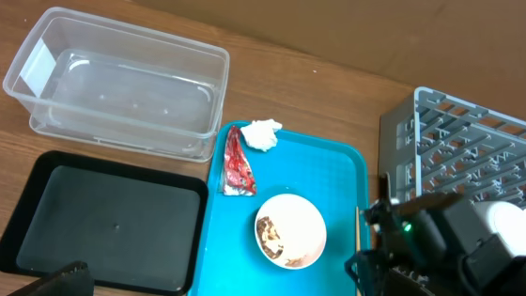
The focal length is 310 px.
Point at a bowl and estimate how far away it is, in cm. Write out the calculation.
Pixel: (289, 221)
Endpoints: (290, 194), (290, 269)
Apparent span = 269 - 194 = 75 px
True span ~ 12.2 cm
Depth = focal length * true span / apparent span = 310 * 12.2 / 75 = 50.4 cm
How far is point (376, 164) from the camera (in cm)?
63.3
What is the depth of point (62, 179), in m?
0.490
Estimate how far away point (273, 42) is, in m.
0.705
